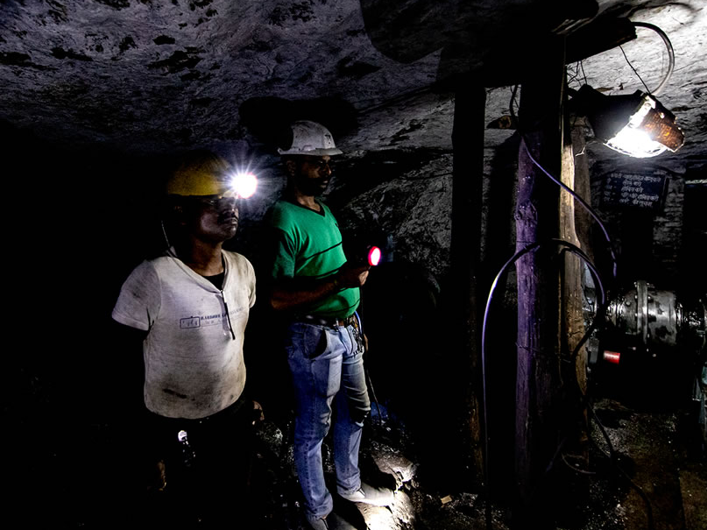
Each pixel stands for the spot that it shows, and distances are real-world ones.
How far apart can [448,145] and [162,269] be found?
391cm

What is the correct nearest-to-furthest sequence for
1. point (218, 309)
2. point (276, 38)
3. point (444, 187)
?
point (276, 38), point (218, 309), point (444, 187)

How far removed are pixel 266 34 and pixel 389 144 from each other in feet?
8.98

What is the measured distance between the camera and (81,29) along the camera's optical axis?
192cm

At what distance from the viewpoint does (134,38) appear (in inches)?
80.4

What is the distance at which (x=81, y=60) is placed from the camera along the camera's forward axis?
2198 mm

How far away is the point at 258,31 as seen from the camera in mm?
2098

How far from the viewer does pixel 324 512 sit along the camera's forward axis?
10.1ft

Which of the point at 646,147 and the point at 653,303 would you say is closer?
the point at 646,147

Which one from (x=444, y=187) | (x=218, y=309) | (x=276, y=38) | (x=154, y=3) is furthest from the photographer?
(x=444, y=187)

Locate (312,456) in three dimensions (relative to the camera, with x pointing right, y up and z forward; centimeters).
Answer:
(-33, -158, 300)

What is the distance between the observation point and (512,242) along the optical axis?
5930 mm

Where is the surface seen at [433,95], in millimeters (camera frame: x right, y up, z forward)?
(732, 1543, 3224)

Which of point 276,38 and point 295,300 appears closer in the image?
point 276,38

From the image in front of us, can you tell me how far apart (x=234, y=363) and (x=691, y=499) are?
4.49 meters

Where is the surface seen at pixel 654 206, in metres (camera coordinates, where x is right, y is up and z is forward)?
(4.88, 0.95, 5.59)

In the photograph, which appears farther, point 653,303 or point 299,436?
point 653,303

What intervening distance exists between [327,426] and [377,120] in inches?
117

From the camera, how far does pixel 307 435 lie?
2980 mm

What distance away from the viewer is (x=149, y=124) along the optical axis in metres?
3.19

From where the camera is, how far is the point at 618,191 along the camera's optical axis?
5.75 meters

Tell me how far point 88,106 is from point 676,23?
4.15 metres

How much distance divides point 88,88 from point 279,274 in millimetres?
1801
